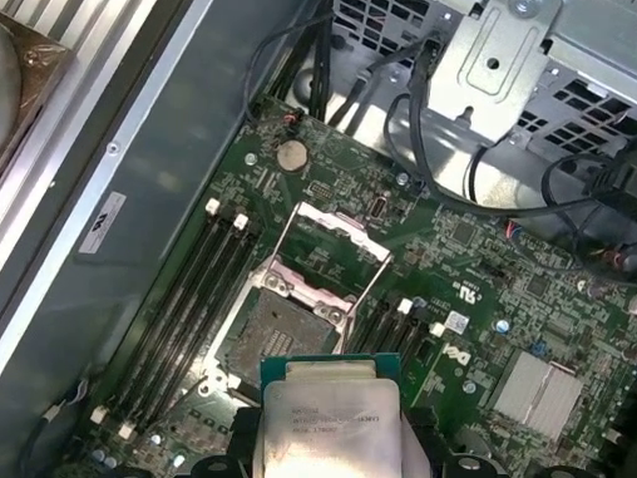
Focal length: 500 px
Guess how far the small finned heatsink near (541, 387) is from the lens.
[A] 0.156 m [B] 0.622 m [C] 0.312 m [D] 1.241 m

C

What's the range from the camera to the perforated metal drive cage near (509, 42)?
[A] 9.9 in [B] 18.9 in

A

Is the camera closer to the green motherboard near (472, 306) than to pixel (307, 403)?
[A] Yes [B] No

B

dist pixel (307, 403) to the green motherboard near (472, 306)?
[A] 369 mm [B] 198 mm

B

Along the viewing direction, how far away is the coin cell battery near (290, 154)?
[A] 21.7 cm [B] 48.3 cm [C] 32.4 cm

C

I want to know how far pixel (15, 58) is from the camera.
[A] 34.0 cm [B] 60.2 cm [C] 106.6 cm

A

